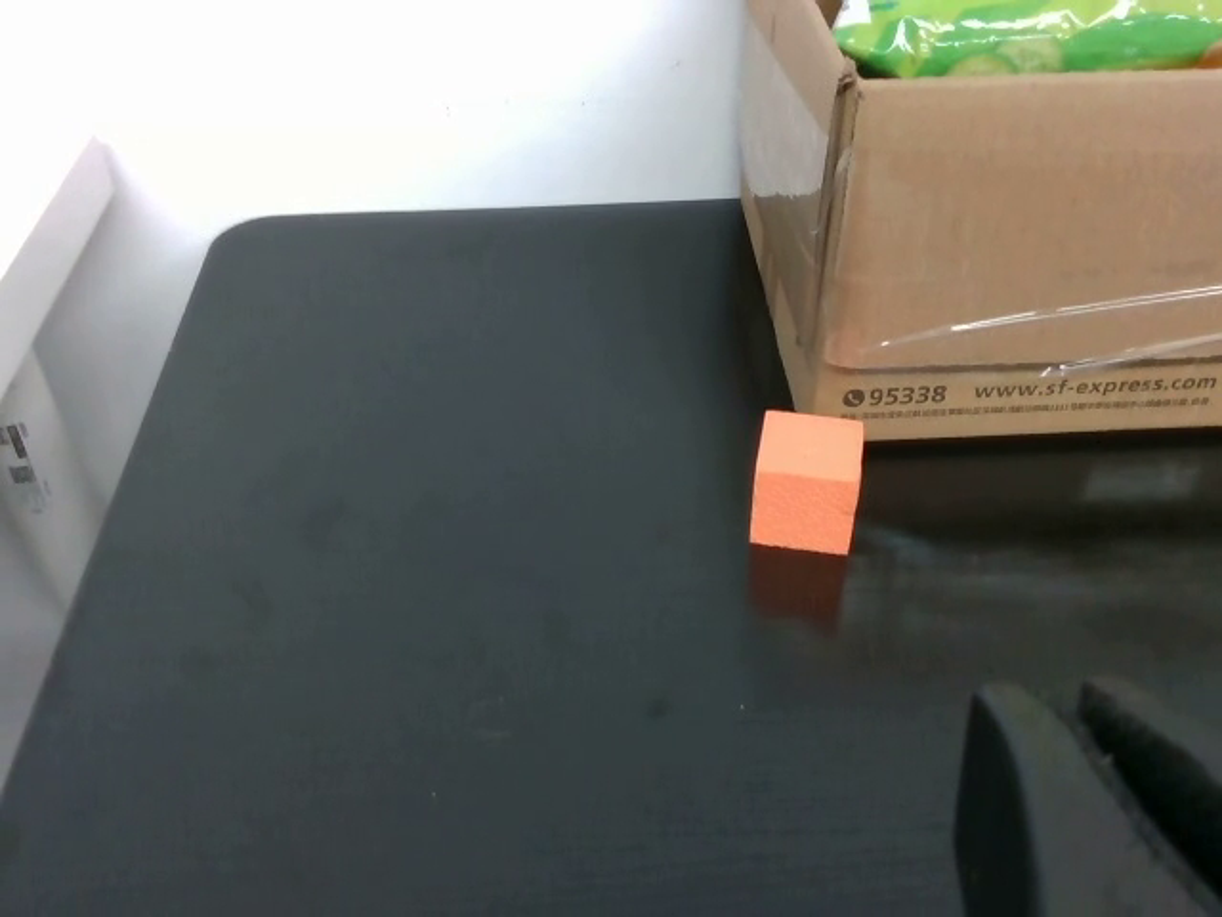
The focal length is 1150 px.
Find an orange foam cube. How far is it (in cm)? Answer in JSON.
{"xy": [808, 467], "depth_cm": 41.5}
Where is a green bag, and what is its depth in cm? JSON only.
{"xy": [892, 37], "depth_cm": 48.2}
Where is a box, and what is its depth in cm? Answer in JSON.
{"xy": [990, 249], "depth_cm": 41.0}
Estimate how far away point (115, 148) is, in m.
0.604
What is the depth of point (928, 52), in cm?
48.3
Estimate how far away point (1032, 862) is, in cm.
8.6
